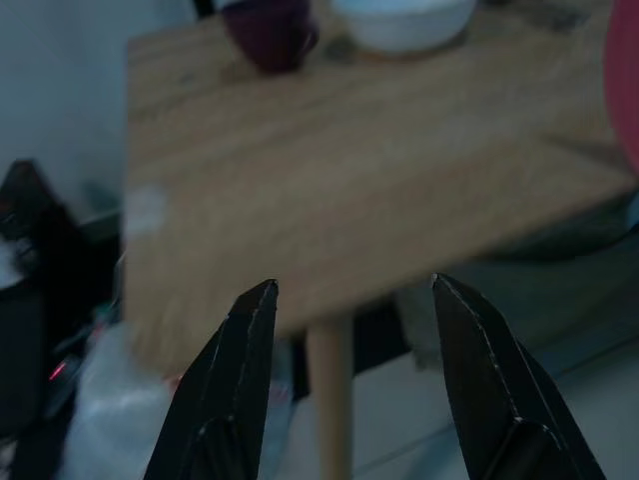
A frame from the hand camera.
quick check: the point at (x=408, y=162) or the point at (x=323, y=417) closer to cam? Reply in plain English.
In the comparison between the point at (x=408, y=162) and the point at (x=323, y=417), the closer to the camera is the point at (x=408, y=162).
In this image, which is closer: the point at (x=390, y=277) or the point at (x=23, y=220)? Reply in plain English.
Looking at the point at (x=390, y=277) and the point at (x=23, y=220), what sits nearer the lens is the point at (x=390, y=277).
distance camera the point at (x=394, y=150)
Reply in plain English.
The scene depth at the point at (x=394, y=150) is 28.7 cm.
